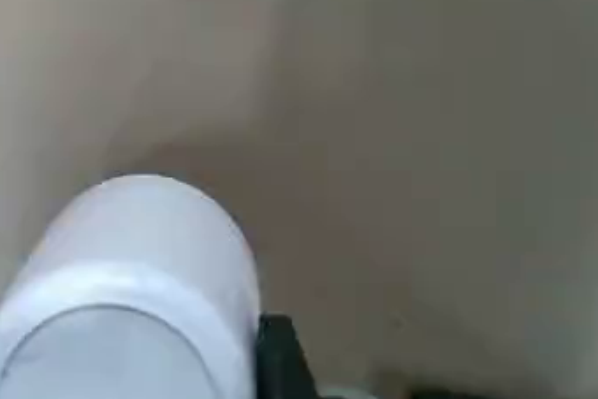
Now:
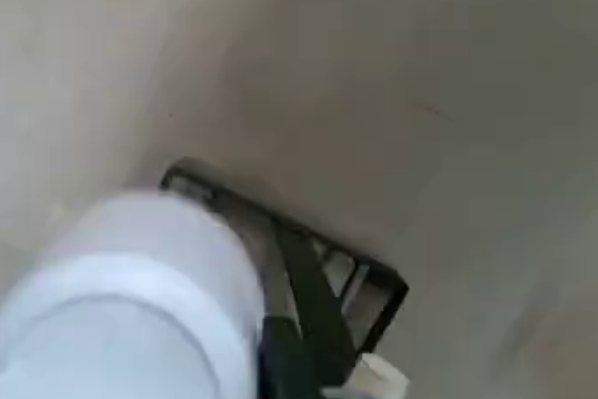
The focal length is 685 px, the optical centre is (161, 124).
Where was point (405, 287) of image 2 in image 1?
out of view
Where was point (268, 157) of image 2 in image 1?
[533, 346]
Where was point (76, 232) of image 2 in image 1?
moved
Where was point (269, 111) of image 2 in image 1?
[519, 288]
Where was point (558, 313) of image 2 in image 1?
out of view
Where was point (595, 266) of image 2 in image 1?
out of view
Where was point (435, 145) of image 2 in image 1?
out of view
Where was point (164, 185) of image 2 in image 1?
out of view
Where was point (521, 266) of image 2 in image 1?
out of view
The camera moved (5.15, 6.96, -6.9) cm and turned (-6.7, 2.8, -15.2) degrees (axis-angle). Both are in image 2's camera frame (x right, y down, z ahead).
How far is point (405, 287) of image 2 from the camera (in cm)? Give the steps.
In image 1: out of view, so can't triangulate
Estimated depth ≈ 34.1 cm
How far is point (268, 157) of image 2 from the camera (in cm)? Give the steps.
In image 1: (533, 346)
Lens distortion: small
Corrected for the turn = (533, 346) rotated by (6.7, -2.8, 15.2) degrees = (422, 336)
Disparity in y = 336 − 157 = 179 px
Pixels from centre = 336 − 124 = 212 px
Depth = (focal length × move down − pixels from centre × move ahead) / disparity = (685 × 6.96 − 212 × (-6.9)) / 179 = (4767.6 − (-1462.8)) / 179 = 6230.4 / 179 = 34.8 cm
